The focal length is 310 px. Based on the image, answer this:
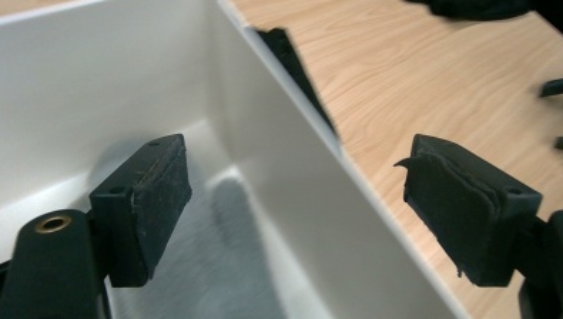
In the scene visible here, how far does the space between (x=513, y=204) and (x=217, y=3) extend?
16.5cm

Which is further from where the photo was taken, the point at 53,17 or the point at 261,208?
the point at 261,208

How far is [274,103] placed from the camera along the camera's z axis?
176mm

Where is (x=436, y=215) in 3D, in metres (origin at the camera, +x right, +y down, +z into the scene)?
(0.045, 0.016, 0.091)

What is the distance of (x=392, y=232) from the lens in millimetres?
145

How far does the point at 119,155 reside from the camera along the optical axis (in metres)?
0.254

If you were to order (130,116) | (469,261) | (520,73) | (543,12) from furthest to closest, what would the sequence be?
(543,12) → (520,73) → (130,116) → (469,261)

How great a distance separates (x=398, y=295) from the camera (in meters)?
0.164

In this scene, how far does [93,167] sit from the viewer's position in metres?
0.244

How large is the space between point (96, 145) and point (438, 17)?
0.478 meters

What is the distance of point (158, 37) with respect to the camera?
0.599 feet

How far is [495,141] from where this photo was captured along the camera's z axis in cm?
37.1

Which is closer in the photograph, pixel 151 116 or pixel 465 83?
pixel 151 116

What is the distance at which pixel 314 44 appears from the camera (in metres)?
0.376

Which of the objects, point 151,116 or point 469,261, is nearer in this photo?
point 469,261

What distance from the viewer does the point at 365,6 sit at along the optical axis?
431 millimetres

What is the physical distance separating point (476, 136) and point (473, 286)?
176mm

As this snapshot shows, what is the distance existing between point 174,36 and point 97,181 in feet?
0.452

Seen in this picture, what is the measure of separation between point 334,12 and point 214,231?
0.326m

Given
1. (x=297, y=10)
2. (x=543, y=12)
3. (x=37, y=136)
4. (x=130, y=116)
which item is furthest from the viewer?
(x=543, y=12)

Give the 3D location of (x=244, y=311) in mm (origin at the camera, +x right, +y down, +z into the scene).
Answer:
(-28, 113, 229)

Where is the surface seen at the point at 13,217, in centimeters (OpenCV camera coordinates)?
(-19.4, 4.2, 21.9)

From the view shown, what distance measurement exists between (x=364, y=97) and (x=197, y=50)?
8.36 inches
